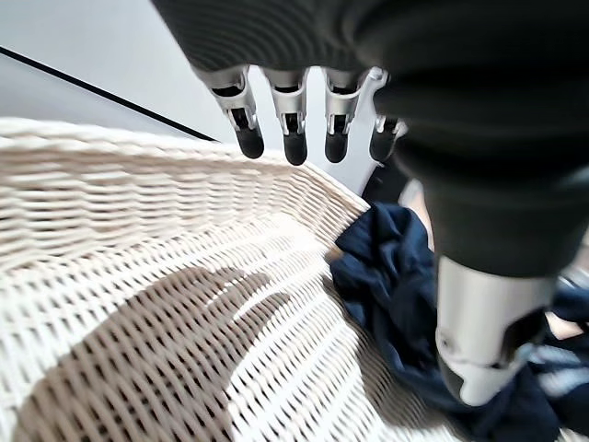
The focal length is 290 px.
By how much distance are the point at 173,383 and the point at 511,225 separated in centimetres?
14.7

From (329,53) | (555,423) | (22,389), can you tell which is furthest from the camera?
(555,423)

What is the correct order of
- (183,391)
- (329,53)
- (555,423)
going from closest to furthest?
(329,53) < (183,391) < (555,423)

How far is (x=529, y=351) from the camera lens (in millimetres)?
74

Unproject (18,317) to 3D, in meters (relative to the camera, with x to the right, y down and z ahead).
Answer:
(-0.120, 0.034, 0.122)

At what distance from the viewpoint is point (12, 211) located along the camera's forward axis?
144mm

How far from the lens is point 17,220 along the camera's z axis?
0.146m

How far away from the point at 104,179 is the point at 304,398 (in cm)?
17.9

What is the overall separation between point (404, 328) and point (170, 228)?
187 millimetres

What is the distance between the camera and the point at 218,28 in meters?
0.070

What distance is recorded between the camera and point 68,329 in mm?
129

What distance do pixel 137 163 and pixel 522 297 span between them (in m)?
0.212

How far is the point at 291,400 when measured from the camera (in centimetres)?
16.3

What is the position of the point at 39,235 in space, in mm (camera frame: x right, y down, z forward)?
(-139, -2, 152)

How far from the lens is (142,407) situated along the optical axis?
123mm

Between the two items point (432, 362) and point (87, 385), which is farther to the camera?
point (432, 362)

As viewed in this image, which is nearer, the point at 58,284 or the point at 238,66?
the point at 238,66

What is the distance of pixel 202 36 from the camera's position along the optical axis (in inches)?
2.87

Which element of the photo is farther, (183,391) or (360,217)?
(360,217)

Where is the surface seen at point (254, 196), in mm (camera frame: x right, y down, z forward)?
(-48, -43, 296)

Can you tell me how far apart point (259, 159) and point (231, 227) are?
0.088m

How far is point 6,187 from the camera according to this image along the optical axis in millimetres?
140

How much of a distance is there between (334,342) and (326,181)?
0.551 feet
